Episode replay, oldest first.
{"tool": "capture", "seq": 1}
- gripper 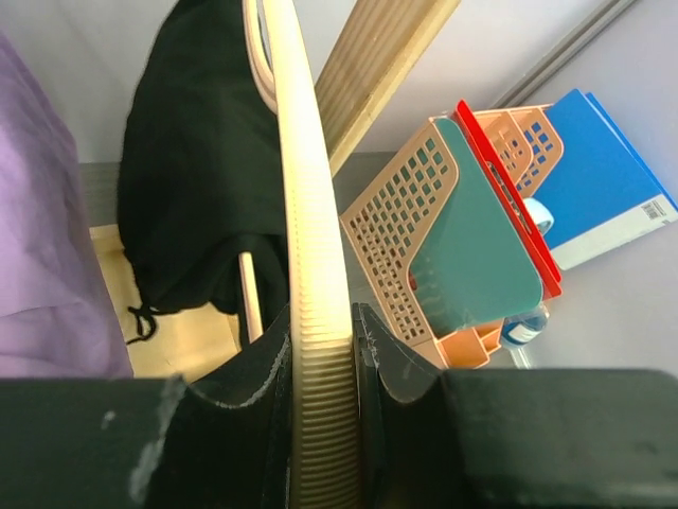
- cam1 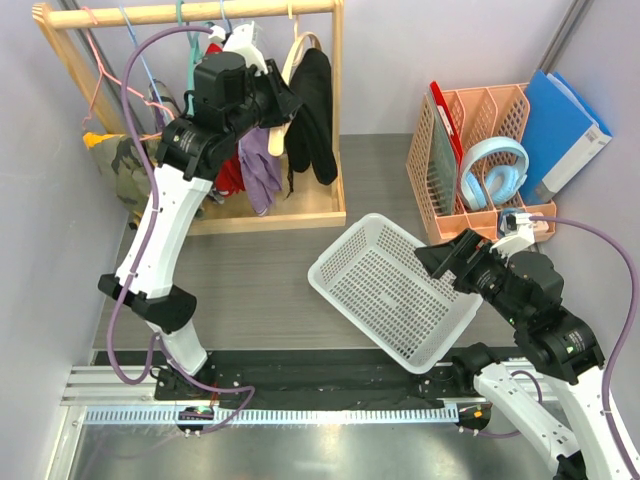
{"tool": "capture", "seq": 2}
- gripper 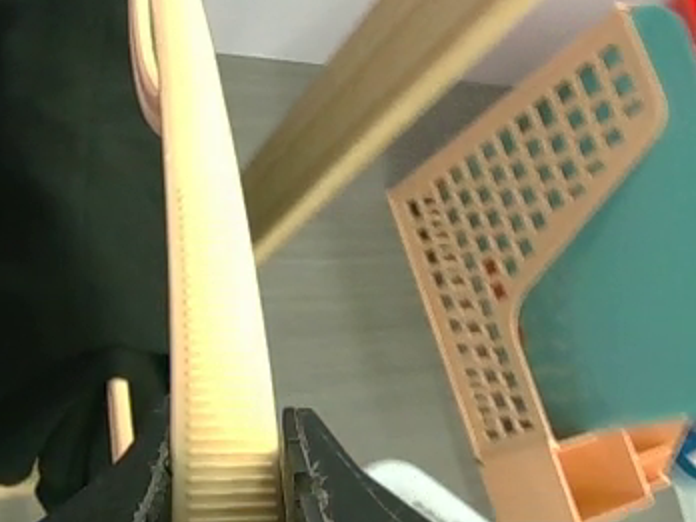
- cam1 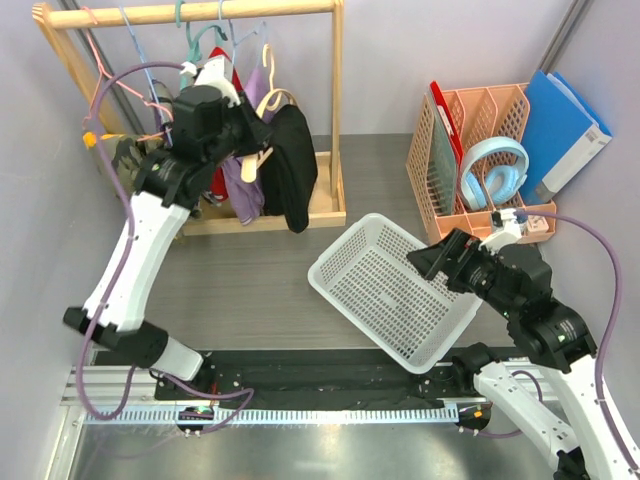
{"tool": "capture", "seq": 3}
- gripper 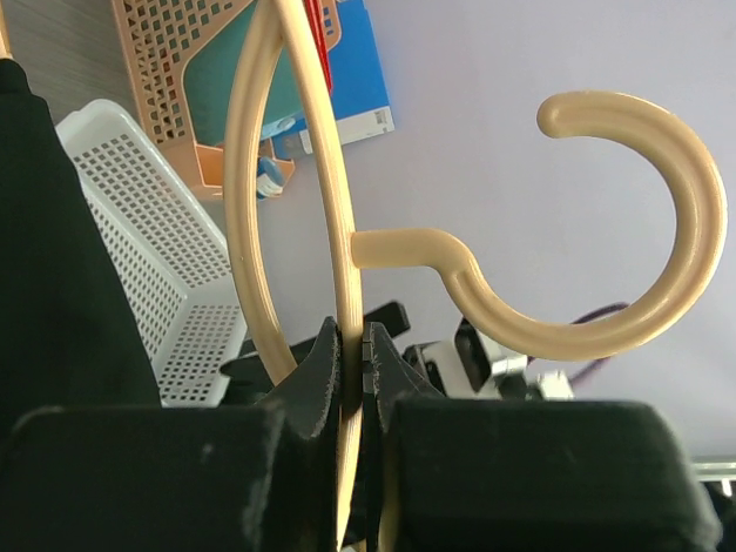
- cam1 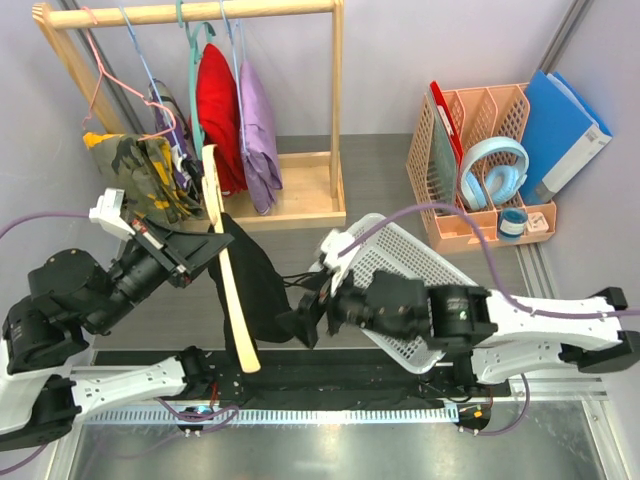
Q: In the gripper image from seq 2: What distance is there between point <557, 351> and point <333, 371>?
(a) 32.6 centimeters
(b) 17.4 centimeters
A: (b) 17.4 centimeters
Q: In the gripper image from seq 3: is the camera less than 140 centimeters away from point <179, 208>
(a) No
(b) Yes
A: (b) Yes
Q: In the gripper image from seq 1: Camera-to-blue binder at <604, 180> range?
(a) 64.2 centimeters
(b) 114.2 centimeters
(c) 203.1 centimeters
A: (a) 64.2 centimeters
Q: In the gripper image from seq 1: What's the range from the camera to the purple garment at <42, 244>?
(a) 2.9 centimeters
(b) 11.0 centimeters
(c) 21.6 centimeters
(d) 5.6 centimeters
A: (c) 21.6 centimeters
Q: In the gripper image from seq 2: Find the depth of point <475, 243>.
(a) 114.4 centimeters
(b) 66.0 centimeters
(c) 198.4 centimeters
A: (b) 66.0 centimeters
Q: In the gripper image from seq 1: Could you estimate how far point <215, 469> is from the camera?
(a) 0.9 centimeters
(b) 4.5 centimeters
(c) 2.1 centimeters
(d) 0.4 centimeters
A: (b) 4.5 centimeters
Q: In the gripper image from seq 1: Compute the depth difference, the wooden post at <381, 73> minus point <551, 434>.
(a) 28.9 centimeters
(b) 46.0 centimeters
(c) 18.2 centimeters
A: (c) 18.2 centimeters
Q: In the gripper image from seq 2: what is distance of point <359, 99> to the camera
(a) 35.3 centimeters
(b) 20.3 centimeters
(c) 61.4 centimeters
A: (a) 35.3 centimeters
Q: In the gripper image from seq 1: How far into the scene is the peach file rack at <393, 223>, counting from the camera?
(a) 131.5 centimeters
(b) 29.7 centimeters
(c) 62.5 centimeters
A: (c) 62.5 centimeters
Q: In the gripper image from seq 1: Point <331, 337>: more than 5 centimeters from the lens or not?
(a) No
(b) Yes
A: (b) Yes
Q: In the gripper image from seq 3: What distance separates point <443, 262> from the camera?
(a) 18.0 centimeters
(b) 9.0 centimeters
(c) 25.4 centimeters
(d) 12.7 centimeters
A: (d) 12.7 centimeters
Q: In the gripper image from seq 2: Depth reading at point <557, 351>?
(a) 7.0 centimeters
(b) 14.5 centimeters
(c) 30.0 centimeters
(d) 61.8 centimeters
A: (d) 61.8 centimeters
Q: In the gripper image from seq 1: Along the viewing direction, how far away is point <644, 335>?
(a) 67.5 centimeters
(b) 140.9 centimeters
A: (a) 67.5 centimeters
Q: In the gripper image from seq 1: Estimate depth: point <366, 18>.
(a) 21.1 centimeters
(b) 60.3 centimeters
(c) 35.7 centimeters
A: (a) 21.1 centimeters
